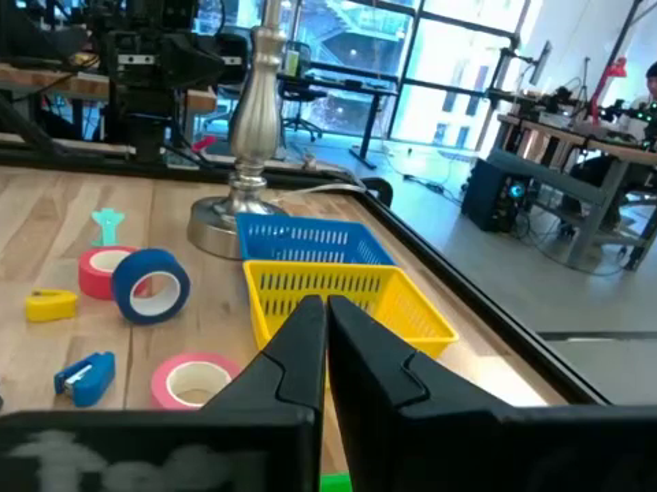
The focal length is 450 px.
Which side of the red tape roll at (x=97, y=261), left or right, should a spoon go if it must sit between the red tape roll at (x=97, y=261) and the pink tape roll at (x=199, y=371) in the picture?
right
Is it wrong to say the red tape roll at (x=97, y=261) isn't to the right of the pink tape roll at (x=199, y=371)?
no
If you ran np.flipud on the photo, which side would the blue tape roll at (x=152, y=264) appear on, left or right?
left
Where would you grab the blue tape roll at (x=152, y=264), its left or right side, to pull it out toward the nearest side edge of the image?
left
